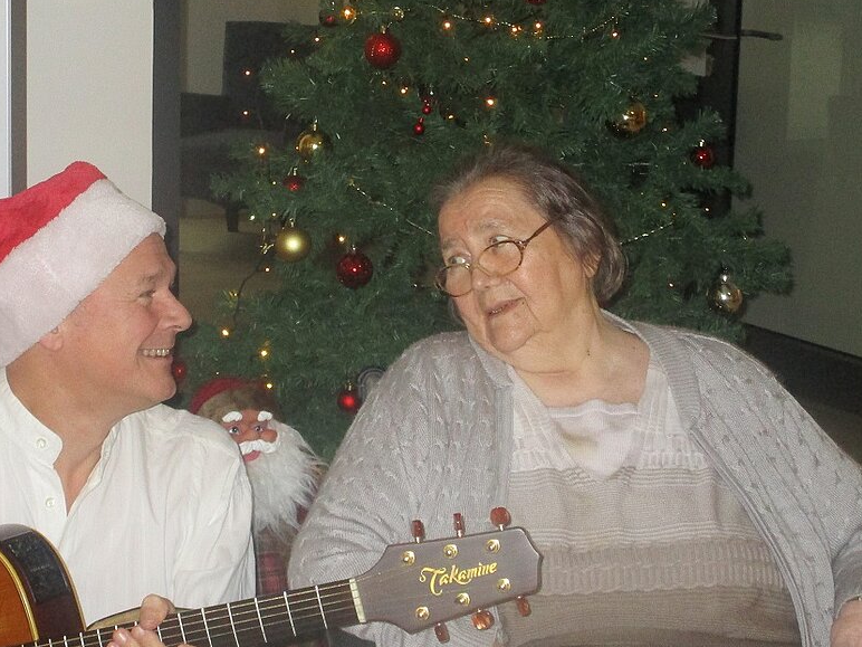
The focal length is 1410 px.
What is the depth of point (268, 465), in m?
2.109
